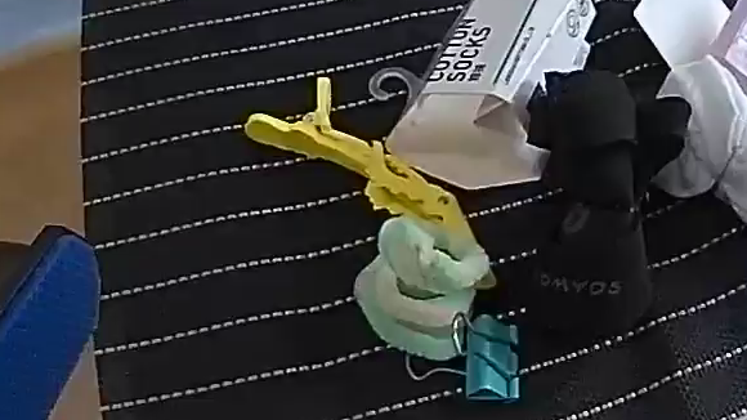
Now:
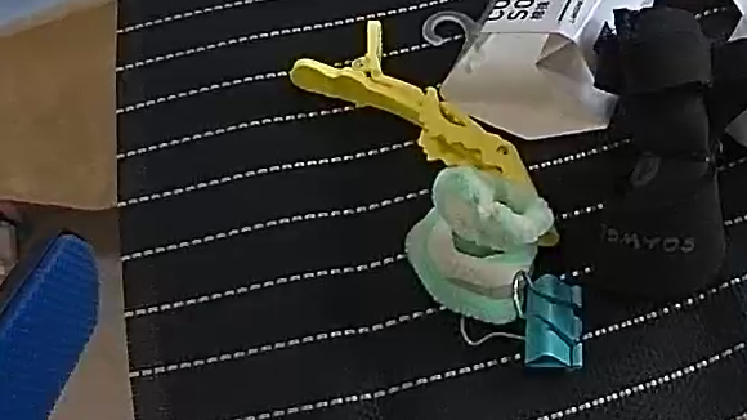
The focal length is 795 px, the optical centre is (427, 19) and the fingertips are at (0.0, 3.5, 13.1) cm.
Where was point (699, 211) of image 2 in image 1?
[626, 257]
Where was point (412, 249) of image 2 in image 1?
[360, 292]
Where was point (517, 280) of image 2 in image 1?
[456, 320]
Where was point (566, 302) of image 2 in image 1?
[503, 340]
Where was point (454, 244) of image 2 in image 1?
[399, 288]
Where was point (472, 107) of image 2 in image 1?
[414, 159]
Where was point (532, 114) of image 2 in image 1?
[472, 166]
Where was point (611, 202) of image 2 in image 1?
[544, 248]
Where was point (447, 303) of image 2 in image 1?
[393, 341]
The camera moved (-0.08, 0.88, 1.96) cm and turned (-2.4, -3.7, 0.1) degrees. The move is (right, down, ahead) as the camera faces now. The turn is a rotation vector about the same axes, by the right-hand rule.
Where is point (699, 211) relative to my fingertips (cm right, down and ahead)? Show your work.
Same point in image 1: (626, 257)
Lens distortion: too large to triangulate
Depth by eye ≈ 20.1 cm
Right of the camera ≈ 7.3 cm
Down from the camera ≈ 5.2 cm
From the fingertips = (right, down, depth) - fingertips = (7.3, 5.2, 20.1) - (0.0, 3.5, 13.1) = (7.3, 1.7, 7.0) cm
If I closed now, would that point be between the fingertips? no
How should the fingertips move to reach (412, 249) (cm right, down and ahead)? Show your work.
Same point in image 1: (360, 292)
Lens distortion: small
Corrected for the turn = (360, 292) rotated by (2.4, 3.7, -0.1) degrees = (412, 255)
Disparity in y = 255 - 249 = 6 px, too small to triangulate
Depth by eye ≈ 21.3 cm
Right of the camera = (x - centre x) × depth / focal length = (412 - 427) × 21.3 / 795 = -0.4 cm
Down from the camera = (y - centre y) × depth / focal length = (249 - 19) × 21.3 / 795 = 6.2 cm
From the fingertips = (right, down, depth) - fingertips = (-0.4, 6.2, 21.3) - (0.0, 3.5, 13.1) = (-0.4, 2.7, 8.2) cm
If I closed now, would that point be between the fingertips? no
